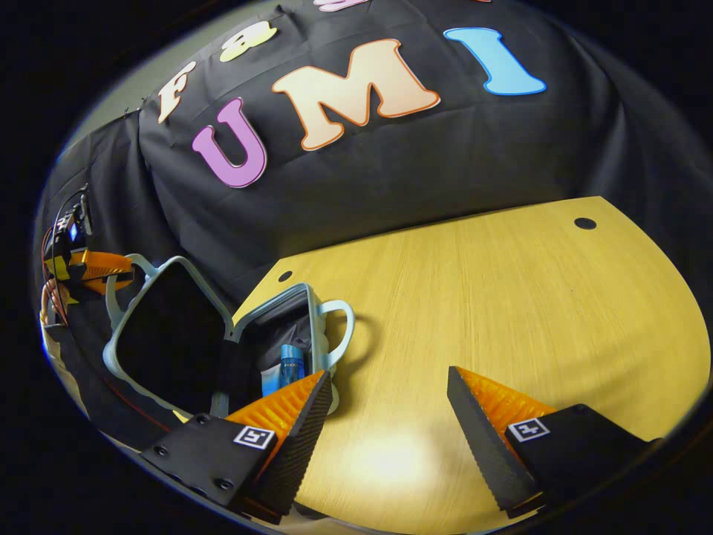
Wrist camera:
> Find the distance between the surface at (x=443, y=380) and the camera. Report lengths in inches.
That's 11.1 in.
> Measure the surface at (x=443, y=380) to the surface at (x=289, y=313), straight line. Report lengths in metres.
Around 0.365 m, point to point.
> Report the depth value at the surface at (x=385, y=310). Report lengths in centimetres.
Depth: 45.8 cm.
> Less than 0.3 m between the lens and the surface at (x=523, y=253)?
no
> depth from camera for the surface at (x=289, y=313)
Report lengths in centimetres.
About 52.2 cm from the camera.
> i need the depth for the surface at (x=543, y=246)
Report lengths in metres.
Roughly 0.396 m from the viewpoint.
